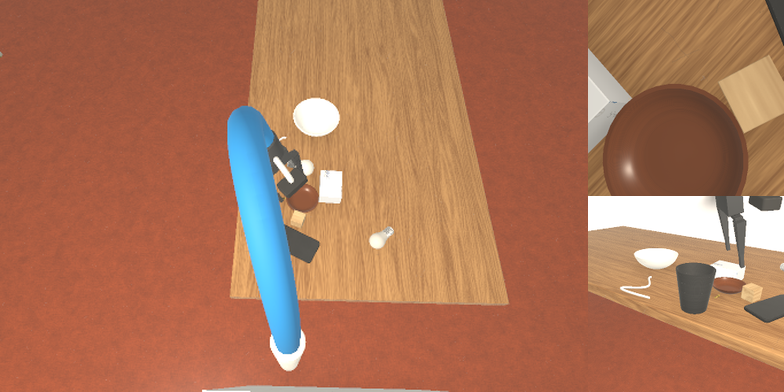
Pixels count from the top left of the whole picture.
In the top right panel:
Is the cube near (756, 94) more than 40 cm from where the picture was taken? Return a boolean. False
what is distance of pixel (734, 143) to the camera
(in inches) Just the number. 7.9
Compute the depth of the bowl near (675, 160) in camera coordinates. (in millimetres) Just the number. 220
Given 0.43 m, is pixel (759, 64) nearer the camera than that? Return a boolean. True
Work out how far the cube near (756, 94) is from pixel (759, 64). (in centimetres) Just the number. 1.8
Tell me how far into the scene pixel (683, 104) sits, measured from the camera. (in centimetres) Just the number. 21.7
